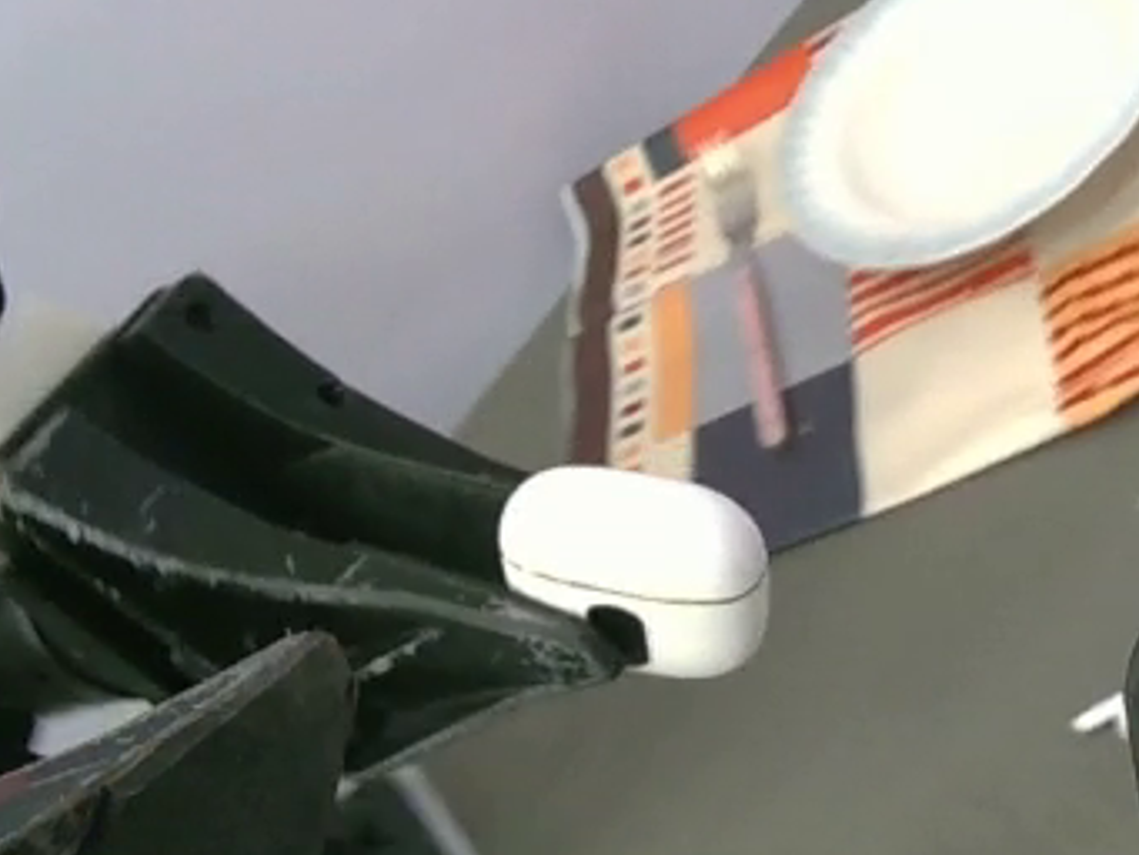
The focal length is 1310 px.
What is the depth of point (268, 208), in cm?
71.1
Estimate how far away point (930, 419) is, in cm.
55.3
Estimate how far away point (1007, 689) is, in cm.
47.1
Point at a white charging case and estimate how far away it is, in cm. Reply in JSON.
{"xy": [656, 552], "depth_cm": 24.2}
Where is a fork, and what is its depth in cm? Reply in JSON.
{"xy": [729, 185], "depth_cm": 71.4}
